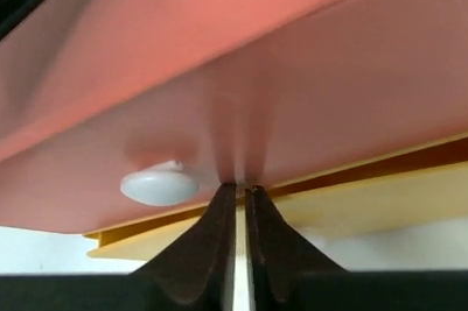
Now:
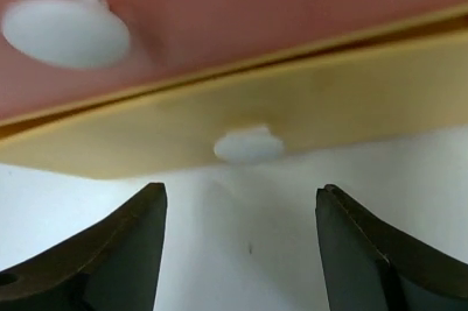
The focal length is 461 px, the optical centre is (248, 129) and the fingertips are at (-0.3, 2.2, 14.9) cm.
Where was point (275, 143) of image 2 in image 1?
[319, 237]
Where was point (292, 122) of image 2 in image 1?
[323, 224]
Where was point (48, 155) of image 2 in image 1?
[146, 251]
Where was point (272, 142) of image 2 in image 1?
[317, 237]
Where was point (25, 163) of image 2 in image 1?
[131, 257]
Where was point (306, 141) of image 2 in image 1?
[337, 234]
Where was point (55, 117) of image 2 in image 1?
[150, 225]
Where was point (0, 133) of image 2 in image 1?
[112, 238]
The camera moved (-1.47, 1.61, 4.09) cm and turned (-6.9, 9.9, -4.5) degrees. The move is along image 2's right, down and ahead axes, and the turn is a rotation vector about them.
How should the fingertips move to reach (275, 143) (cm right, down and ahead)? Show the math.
In image 1: (319, 237)
Lens distortion: small
Corrected for the turn = (319, 237) rotated by (6.9, -9.9, 4.5) degrees = (232, 181)
Disparity in x = 232 - 275 = -43 px
Pixels from centre = 232 - 248 = -16 px
Depth = (focal length * move right - pixels from centre * move ahead) / disparity = (461 * (-1.47) - (-16) * 4.09) / (-43) = (-677.67 - (-65.44)) / (-43) = -612.23 / (-43) = 14.2 cm
Right of the camera = (x - centre x) * depth / focal length = (275 - 248) * 14.2 / 461 = 0.8 cm
Down from the camera = (y - centre y) * depth / focal length = (143 - 129) * 14.2 / 461 = 0.4 cm
Offset = (right, down, depth) - fingertips = (0.8, 0.4, 14.2) - (-0.3, 2.2, 14.9) = (1.1, -1.8, -0.7) cm
Between the fingers? maybe
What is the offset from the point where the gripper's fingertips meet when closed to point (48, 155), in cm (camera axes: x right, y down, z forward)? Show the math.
In image 1: (146, 251)
Lens distortion: small
Corrected for the turn = (146, 251) rotated by (6.9, -9.9, 4.5) degrees = (54, 186)
Disparity in y = 186 - 155 = 31 px
Pixels from centre = 186 - 129 = 57 px
Depth = (focal length * move down - pixels from centre * move ahead) / disparity = (461 * 1.61 - 57 * 4.09) / 31 = (742.21 - 233.13) / 31 = 509.08 / 31 = 16.4 cm
Right of the camera = (x - centre x) * depth / focal length = (48 - 248) * 16.4 / 461 = -7.1 cm
Down from the camera = (y - centre y) * depth / focal length = (155 - 129) * 16.4 / 461 = 0.9 cm
Offset = (right, down, depth) - fingertips = (-7.1, 0.9, 16.4) - (-0.3, 2.2, 14.9) = (-6.8, -1.3, 1.5) cm
Between the fingers? no
